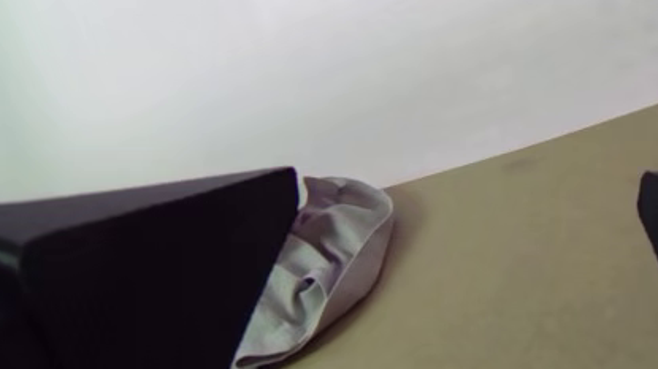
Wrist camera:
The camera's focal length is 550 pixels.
Operator: Point (482,197) further away than point (367,344)?
Robot: yes
Operator: I'd like the distance from the camera to point (122,38). Roughly is fine.
Robot: Roughly 699 millimeters.
Operator: Could you figure out which of point (238,213) and point (603,225) is farther away?
Robot: Point (603,225) is farther.
Operator: Quick one: depth of point (609,182)? Roughly is fine.
Robot: That's 394 millimeters.
